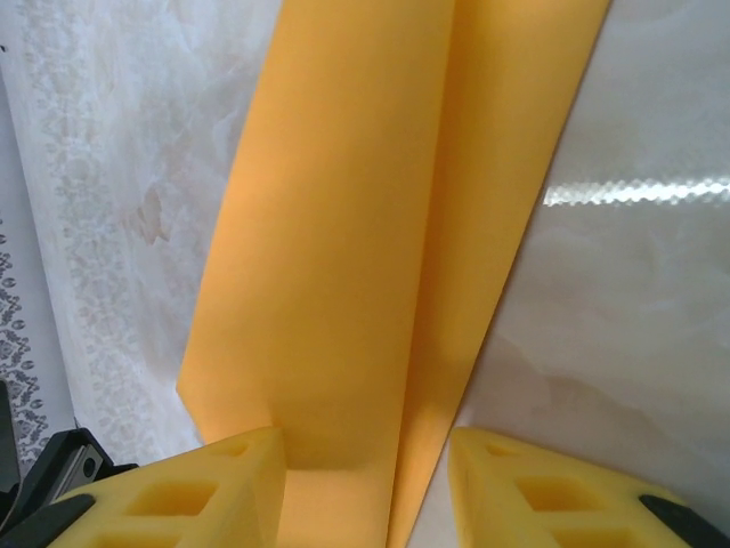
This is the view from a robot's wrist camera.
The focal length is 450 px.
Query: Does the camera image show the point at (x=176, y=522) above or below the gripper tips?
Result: below
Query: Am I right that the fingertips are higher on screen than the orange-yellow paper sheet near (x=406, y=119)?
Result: no
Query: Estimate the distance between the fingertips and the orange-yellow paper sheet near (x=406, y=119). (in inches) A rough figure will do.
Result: about 3 inches
